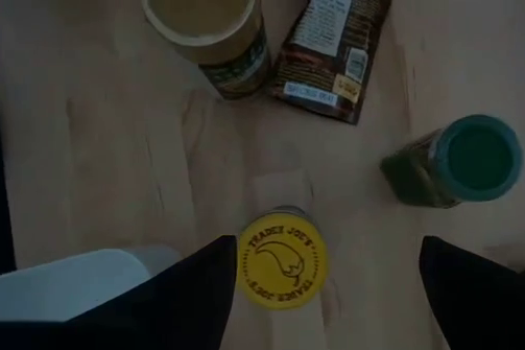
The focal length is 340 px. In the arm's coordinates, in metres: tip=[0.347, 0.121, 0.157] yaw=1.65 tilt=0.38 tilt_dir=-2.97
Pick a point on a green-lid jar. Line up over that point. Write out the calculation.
Green-lid jar: pixel (467, 160)
Spot straight below the gripper: (321, 217)
Offset right in the picture ≈ 0.071 m
Offset up in the picture ≈ 0.035 m
Picture right, in the arm's axes = (cos(yaw), sin(yaw)) = (cos(1.65), sin(1.65)) = (-0.079, 0.997)
Picture up, in the arm's axes = (-sin(yaw), cos(yaw)) = (-0.997, -0.079)
Move = offset right × picture right + offset up × picture up = 0.071 × (-0.079, 0.997) + 0.035 × (-0.997, -0.079) = (-0.041, 0.068) m
New position = tip + move = (0.347, 0.121) + (-0.041, 0.068) = (0.306, 0.189) m
Length of the move = √((-0.041)² + 0.068²) = 0.079 m
Lined up to begin with (within 0.02 m)? 0.079 ≥ 0.02, so no
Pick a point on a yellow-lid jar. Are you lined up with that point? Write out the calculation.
Yellow-lid jar: pixel (281, 260)
Spot straight below the gripper: (321, 217)
Offset right in the picture ≈ -0.022 m
Offset up in the picture ≈ -0.015 m
Picture right, in the arm's axes = (cos(yaw), sin(yaw)) = (cos(1.65), sin(1.65)) = (-0.079, 0.997)
Picture up, in the arm's axes = (-sin(yaw), cos(yaw)) = (-0.997, -0.079)
Move = offset right × picture right + offset up × picture up = -0.022 × (-0.079, 0.997) + (-0.015) × (-0.997, -0.079) = (0.017, -0.021) m
New position = tip + move = (0.347, 0.121) + (0.017, -0.021) = (0.364, 0.100) m
Length of the move = √(0.017² + (-0.021)²) = 0.027 m
Lined up (within 0.02 m)? 0.027 ≥ 0.02, so no
